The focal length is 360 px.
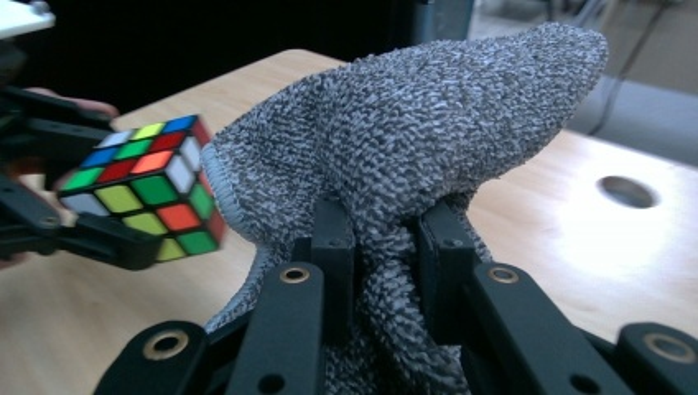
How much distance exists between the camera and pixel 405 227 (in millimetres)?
86

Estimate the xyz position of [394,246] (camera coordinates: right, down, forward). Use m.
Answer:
(0.011, 0.011, 0.083)

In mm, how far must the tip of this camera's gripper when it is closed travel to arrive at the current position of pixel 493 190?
281

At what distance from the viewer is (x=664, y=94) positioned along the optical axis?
123.4cm

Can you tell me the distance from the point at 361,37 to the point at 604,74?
0.902 m

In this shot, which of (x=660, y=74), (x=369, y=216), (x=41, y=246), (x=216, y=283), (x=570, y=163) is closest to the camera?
(x=369, y=216)

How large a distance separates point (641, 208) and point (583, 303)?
0.473 ft

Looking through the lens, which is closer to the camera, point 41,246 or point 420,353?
point 420,353

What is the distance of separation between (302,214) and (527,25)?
10.141ft

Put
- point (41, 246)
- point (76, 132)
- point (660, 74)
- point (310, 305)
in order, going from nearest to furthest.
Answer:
point (310, 305) → point (41, 246) → point (76, 132) → point (660, 74)

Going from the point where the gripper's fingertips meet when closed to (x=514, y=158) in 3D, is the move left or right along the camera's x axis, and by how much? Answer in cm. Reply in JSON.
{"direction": "right", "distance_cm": 3.5}

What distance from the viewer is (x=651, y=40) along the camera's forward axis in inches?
45.20

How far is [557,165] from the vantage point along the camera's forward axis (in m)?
0.386

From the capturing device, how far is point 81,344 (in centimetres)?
24.4

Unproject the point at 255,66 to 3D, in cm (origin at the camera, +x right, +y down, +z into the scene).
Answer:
(-15.3, -21.7, 59.3)

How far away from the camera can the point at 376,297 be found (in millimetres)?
81

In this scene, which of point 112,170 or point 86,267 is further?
point 86,267

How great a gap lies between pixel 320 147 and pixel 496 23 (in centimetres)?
303.3

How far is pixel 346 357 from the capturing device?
83 mm

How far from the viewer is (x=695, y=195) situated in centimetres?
34.8

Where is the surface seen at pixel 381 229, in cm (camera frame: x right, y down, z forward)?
(0.8, 0.7, 8.3)

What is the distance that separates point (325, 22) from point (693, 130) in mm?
1387

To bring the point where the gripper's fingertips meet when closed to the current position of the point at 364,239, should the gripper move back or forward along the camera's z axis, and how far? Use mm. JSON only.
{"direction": "back", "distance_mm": 29}

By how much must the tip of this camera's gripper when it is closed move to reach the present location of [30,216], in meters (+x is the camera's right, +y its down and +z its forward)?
(-0.152, 0.002, 0.048)

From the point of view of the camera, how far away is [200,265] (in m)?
0.292

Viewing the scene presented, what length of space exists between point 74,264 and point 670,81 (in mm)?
1633

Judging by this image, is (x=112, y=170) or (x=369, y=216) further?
(x=112, y=170)
